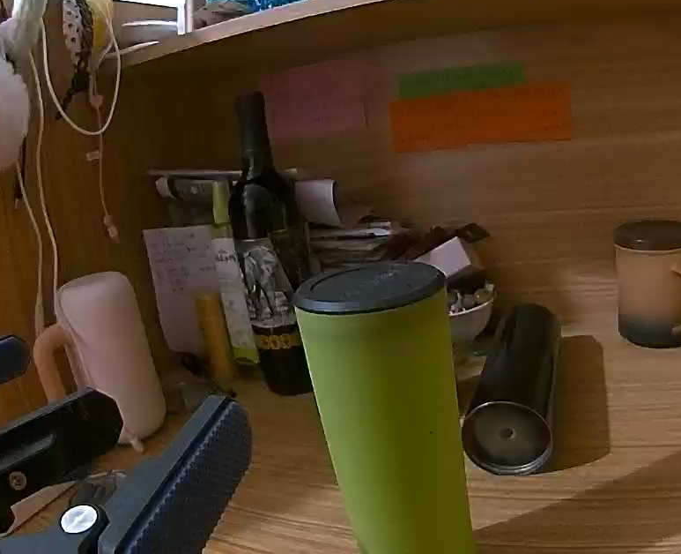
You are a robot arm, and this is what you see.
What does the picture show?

A gripper reaches over a cluttered wooden desk holding a tumbler, a dark glass bottle, a flask lying on its side and other items.

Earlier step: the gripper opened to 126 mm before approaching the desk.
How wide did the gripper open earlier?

126 mm

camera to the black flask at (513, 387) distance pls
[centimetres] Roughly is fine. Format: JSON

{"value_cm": 36}

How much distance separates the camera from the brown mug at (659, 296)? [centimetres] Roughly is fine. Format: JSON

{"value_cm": 45}

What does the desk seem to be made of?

It seems to be made of wood or a wood-look laminate.

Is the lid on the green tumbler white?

No, it's dark grey or black.

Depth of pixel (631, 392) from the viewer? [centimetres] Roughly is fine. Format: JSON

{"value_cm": 41}

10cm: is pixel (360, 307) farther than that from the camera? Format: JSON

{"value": true}

